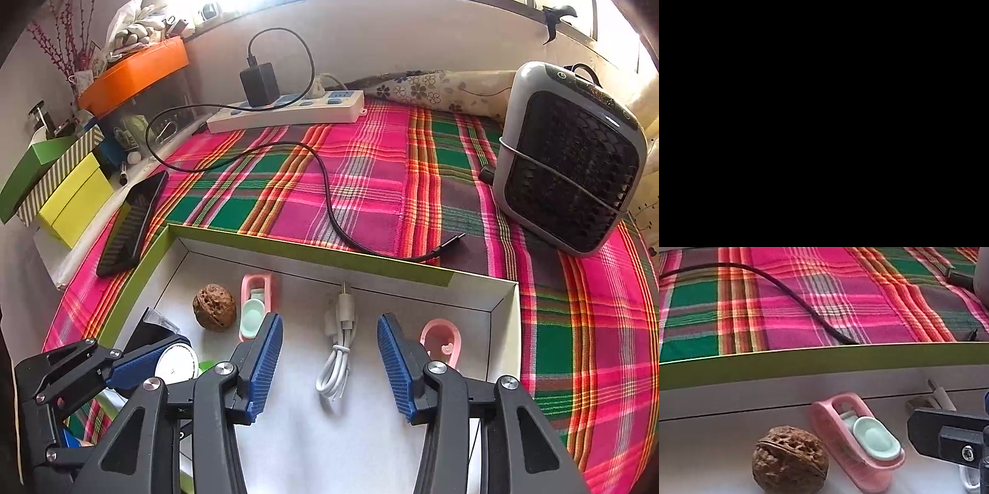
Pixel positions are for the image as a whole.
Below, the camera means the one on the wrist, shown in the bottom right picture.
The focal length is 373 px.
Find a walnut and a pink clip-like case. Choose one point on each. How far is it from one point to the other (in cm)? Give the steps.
Walnut: at (791, 461), depth: about 13.6 cm
Pink clip-like case: at (859, 442), depth: about 14.8 cm
Offset in the image plane: about 2.6 cm
Depth offset = 14.8 - 13.6 = 1.2 cm
Total distance = sqrt(offset in the image plane^2 + depth offset^2) = sqrt(2.6^2 + 1.2^2) = 2.9 cm
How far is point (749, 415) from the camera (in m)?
0.176
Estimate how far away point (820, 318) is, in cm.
23.6
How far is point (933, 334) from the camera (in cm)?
24.9
